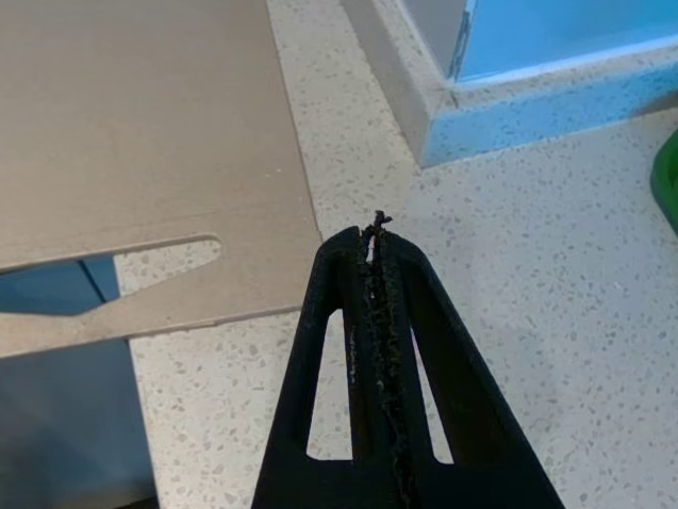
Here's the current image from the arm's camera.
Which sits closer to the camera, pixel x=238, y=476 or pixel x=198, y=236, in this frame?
pixel x=238, y=476

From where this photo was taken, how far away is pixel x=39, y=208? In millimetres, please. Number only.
370

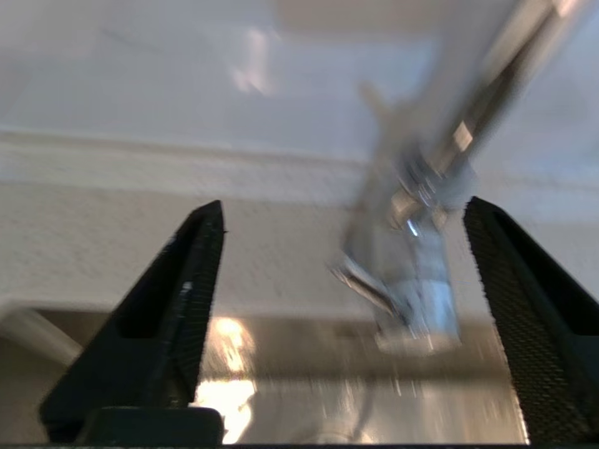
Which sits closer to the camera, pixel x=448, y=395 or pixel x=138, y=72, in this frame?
pixel x=138, y=72

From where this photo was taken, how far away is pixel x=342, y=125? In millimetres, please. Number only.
280

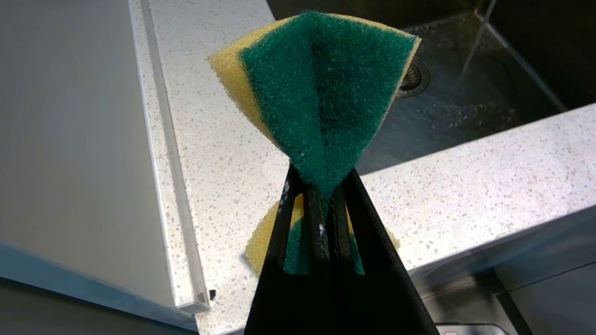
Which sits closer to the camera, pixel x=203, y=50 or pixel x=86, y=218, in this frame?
pixel x=86, y=218

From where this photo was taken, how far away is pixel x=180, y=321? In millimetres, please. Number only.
269

